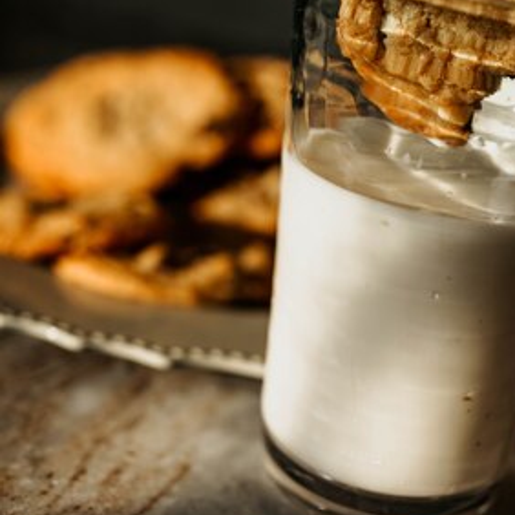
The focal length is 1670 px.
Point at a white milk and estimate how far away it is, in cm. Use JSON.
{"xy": [409, 325], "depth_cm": 39.3}
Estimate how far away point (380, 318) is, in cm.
39.4
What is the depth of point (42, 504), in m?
0.399
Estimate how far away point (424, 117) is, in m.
0.375
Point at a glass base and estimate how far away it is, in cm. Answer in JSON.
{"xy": [375, 503], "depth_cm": 41.2}
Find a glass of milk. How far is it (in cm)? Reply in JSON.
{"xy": [428, 234], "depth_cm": 38.0}
